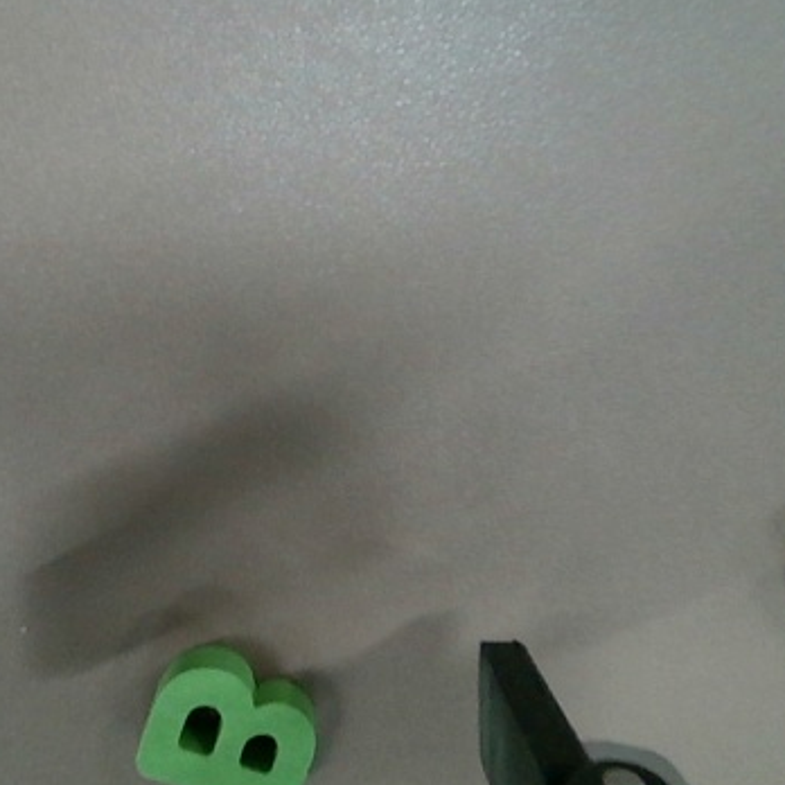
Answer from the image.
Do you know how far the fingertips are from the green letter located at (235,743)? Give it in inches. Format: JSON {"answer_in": 0.6}
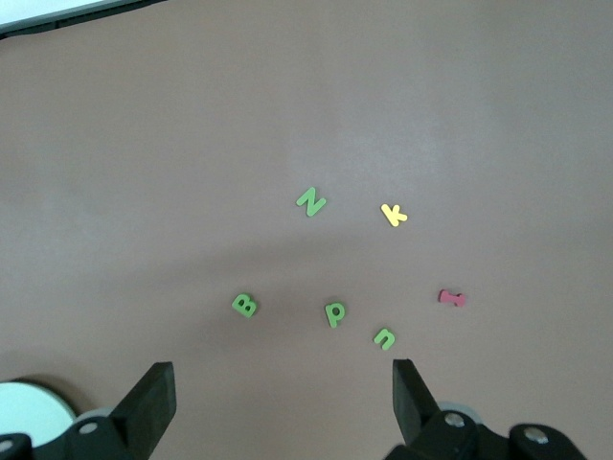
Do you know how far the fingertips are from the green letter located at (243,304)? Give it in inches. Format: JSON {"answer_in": 14.4}
